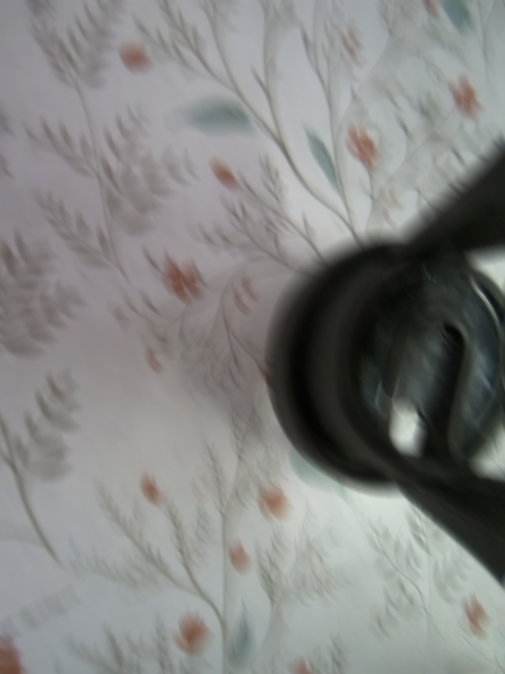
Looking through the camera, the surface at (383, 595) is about 12.3 cm away.
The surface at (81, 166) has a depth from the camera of 10.9 cm.
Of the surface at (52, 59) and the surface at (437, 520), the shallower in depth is the surface at (437, 520).
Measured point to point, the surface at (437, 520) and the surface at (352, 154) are 15.4 cm apart.
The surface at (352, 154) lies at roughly 14.6 cm from the camera.
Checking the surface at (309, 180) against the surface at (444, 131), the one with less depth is the surface at (309, 180).
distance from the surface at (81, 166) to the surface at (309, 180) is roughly 8.7 cm
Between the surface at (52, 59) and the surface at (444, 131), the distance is 17.2 cm.
